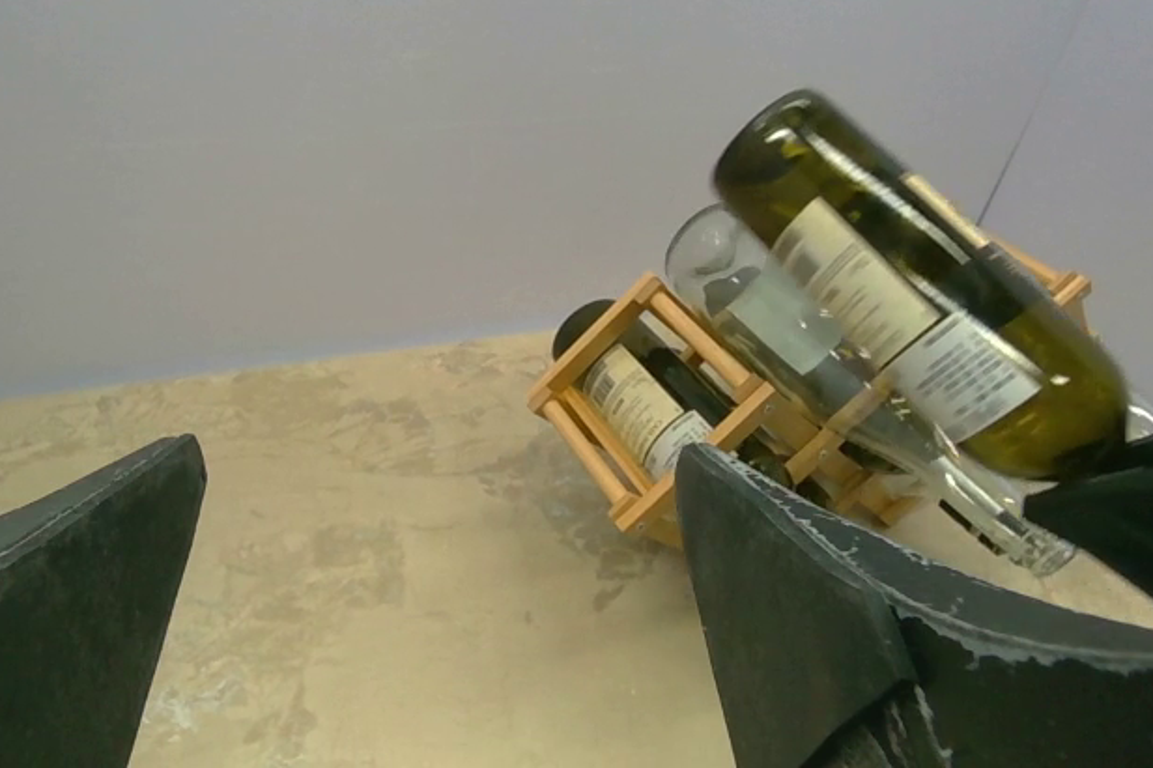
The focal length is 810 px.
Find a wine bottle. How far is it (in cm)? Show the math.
Location: (998, 367)
Edge pixels: (748, 126), (1105, 469)
Span in the image = √((1105 - 748)² + (469 - 126)²) = 495 px
Real span ≈ 21.7 cm
Distance = focal length · real span / span in the image = 810 · 21.7 / 495 = 35.5 cm
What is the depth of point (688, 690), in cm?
57.5
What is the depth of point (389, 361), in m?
0.83
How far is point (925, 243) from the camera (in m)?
0.36
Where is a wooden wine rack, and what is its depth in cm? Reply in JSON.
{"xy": [811, 440], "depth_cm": 53.9}
